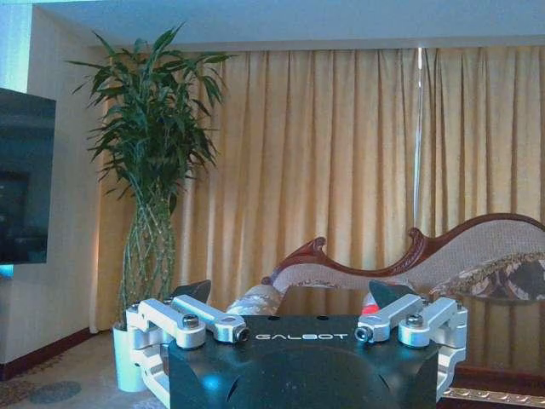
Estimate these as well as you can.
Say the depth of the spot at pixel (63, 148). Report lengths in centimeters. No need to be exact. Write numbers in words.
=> Two hundred thirty-one centimetres.
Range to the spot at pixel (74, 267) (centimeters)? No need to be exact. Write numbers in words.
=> Two hundred forty-five centimetres.
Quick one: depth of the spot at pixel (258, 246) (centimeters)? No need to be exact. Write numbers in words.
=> Two hundred fifty-seven centimetres.
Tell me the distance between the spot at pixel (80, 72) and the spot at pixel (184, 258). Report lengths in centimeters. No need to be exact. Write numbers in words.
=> One hundred fifty-eight centimetres.
